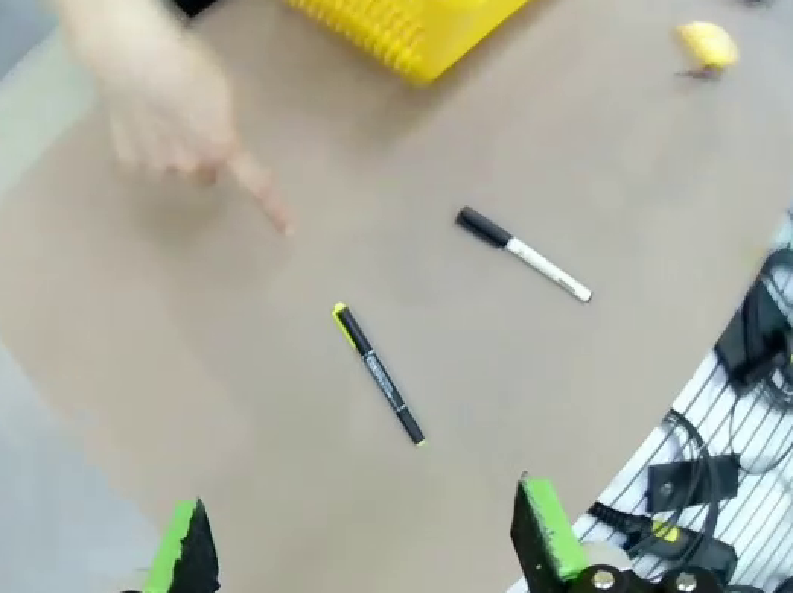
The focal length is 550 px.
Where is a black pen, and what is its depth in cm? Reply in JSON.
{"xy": [352, 330], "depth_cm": 44.7}
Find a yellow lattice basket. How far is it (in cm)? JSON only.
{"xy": [416, 19], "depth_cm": 36.9}
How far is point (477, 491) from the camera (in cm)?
43.8
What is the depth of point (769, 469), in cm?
56.6
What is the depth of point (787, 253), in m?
0.588
